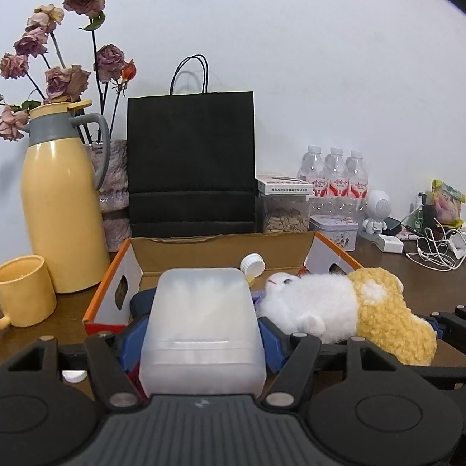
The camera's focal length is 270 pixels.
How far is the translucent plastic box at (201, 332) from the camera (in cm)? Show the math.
Actual size ~ 5.6 cm
Edges: (145, 332), (260, 332)
Size in the image = 260 - 145 = 115 px
Distance = focal length * actual size / size in the image = 270 * 5.6 / 115 = 13.1 cm
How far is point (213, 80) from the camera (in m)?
0.512
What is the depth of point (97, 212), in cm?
41.9
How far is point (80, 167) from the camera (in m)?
0.368
